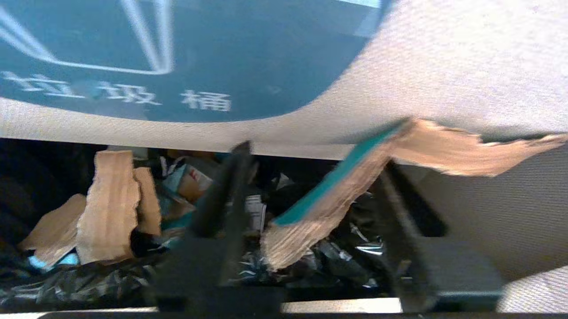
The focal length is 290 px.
Work out how far the spot at pixel x=553, y=192 is from the camera's viewpoint. A rough figure will do.
15 centimeters
Give me the depth of the spot at pixel x=538, y=267. A rough figure will do.
16 centimeters
How far is it from the spot at pixel x=506, y=237 over to the spot at pixel x=42, y=217? A rough figure will do.
34 centimeters
Which is further into the scene, the spot at pixel x=42, y=217 or the spot at pixel x=506, y=237?
the spot at pixel x=42, y=217
Find the depth of the spot at pixel x=24, y=171. A rough figure will do.
23 centimeters
distance camera the spot at pixel x=36, y=220
A rough figure will do.
23 centimeters
10 centimeters — is the spot at pixel x=32, y=205 closer than that to the camera?
no
Give me the direct distance from the spot at pixel x=24, y=171 to the spot at pixel x=553, y=192. A rough figure will do.
35 centimeters
